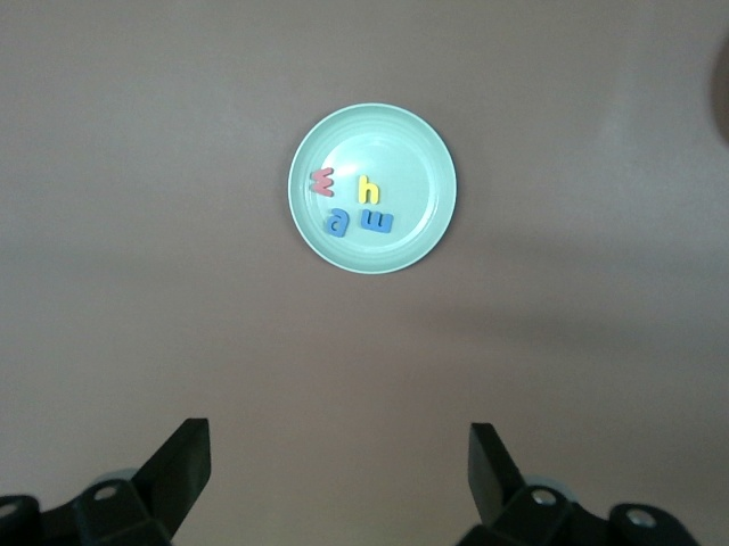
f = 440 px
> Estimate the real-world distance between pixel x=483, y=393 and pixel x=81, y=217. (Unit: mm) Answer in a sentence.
The distance of pixel x=483, y=393 from pixel x=81, y=217 is about 582 millimetres.
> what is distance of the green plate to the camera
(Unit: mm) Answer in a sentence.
The camera sees the green plate at a depth of 533 millimetres.
